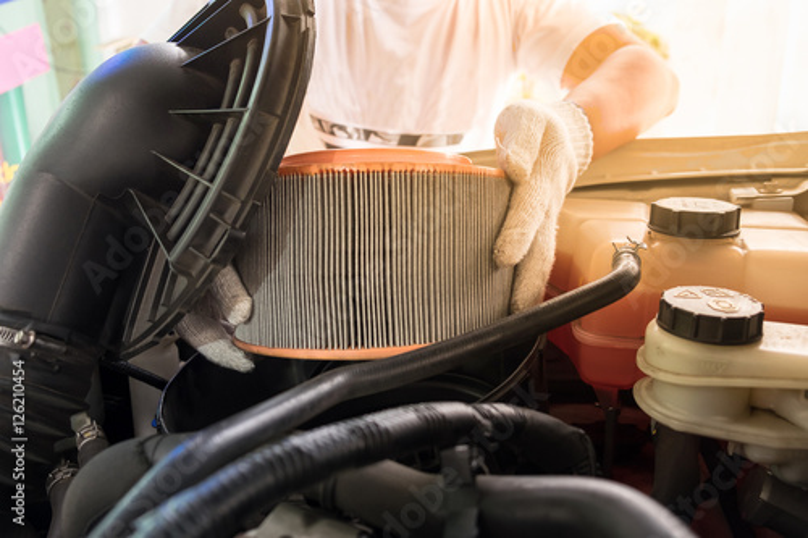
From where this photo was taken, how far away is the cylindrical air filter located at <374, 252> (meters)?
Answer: Depth: 0.592 meters.
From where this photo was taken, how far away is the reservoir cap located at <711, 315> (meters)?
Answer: Depth: 0.541 meters.
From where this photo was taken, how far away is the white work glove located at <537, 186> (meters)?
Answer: Depth: 0.651 meters.
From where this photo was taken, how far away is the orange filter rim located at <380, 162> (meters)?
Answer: Depth: 0.579 meters.
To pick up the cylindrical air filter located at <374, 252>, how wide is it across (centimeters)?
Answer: I'd estimate 22.0 centimeters.
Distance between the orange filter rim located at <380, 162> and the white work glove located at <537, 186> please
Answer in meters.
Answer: roughly 0.157 meters
